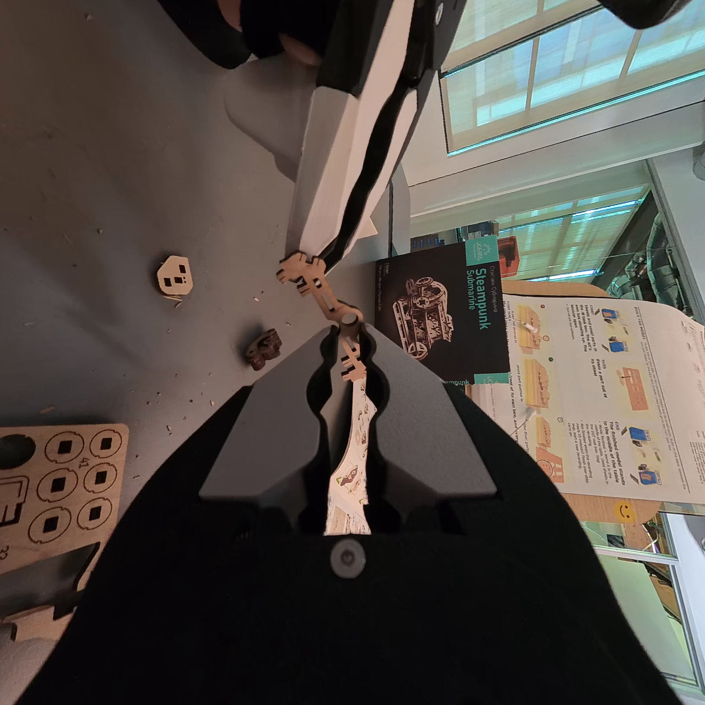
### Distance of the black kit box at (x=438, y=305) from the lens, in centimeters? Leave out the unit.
40.2

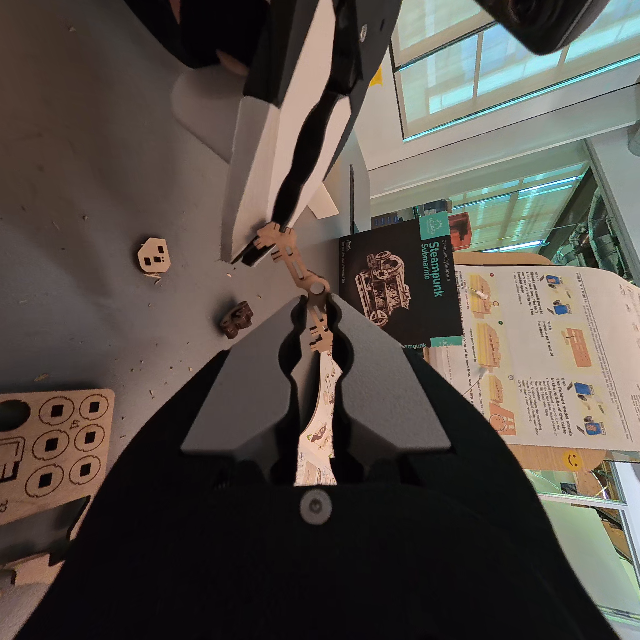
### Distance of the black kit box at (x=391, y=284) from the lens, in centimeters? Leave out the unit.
40.3

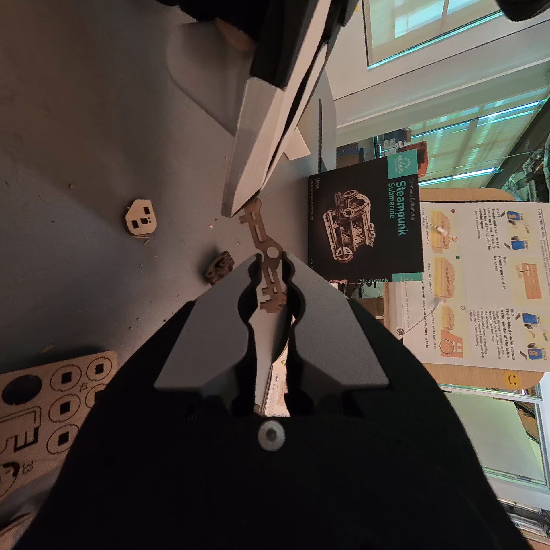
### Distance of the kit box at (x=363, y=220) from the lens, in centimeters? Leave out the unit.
36.9

